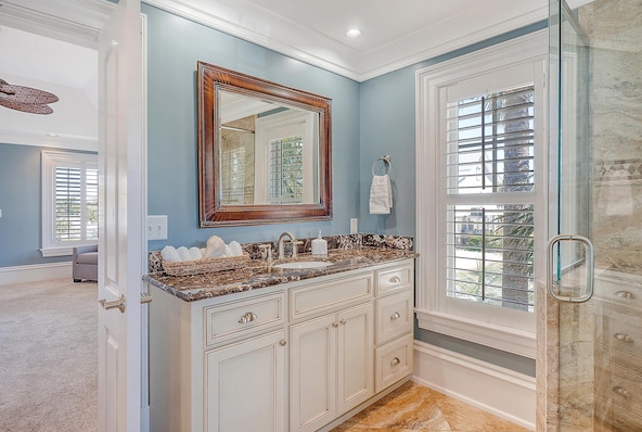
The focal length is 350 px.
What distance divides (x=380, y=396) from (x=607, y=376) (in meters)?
1.28

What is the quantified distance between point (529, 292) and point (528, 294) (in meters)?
0.01

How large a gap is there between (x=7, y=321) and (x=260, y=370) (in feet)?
12.6

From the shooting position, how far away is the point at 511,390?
217 cm

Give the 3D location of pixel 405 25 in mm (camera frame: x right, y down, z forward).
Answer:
(586, -1329, 2434)

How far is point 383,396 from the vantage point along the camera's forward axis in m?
2.36

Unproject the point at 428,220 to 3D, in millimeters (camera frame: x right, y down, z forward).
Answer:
(769, 34, 2514)

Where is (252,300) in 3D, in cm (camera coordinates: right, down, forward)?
(-31, 38, 160)

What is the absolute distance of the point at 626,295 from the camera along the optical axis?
1445 mm

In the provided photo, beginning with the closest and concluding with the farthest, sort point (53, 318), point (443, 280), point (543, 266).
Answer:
point (543, 266)
point (443, 280)
point (53, 318)

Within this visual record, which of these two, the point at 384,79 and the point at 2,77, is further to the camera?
the point at 2,77

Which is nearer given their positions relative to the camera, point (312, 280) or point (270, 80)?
point (312, 280)

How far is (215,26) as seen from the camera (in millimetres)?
2047

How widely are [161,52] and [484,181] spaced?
6.72 feet

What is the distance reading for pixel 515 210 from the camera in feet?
7.04

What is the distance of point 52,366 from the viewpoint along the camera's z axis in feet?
9.10

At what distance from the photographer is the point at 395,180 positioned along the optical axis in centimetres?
271

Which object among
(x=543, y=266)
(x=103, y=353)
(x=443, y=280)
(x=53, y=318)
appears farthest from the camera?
(x=53, y=318)

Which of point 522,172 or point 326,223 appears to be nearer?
point 522,172

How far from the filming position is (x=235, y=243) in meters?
2.03

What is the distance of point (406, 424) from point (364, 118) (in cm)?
221

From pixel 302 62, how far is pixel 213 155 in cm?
106

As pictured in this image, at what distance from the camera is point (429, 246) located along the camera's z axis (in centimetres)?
252
